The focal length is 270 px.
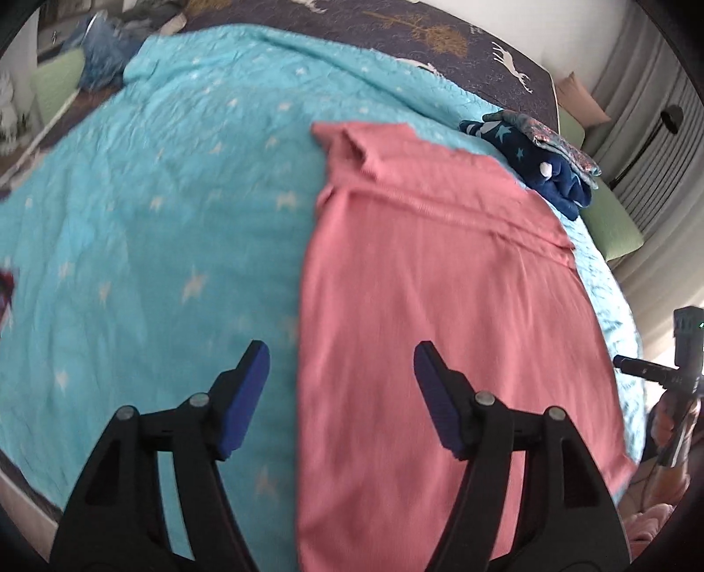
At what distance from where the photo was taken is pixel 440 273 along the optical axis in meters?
0.191

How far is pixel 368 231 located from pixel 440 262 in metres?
0.060

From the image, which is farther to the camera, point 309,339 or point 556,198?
point 556,198

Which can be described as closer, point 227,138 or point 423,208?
point 423,208

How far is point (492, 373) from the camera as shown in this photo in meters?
0.151

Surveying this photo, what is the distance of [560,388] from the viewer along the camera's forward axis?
15.8cm

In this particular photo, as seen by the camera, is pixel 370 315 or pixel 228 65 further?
pixel 228 65

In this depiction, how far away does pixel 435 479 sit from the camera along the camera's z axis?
107 millimetres

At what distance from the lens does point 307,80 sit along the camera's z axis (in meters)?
0.559

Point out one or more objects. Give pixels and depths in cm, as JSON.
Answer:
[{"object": "flat pink knit garment", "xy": [440, 308], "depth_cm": 17.2}, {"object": "turquoise star-print quilt", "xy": [154, 219], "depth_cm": 24.2}]

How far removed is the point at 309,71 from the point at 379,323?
2.350 feet

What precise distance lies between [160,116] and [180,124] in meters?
0.086

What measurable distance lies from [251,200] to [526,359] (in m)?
0.270

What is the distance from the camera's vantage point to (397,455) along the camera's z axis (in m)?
0.114

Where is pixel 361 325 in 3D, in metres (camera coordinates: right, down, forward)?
(0.012, 0.027, 0.154)

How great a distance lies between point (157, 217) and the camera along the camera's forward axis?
0.243 meters

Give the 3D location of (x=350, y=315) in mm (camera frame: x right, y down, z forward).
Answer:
(6, 22, 155)

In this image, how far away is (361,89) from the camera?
1.923 ft
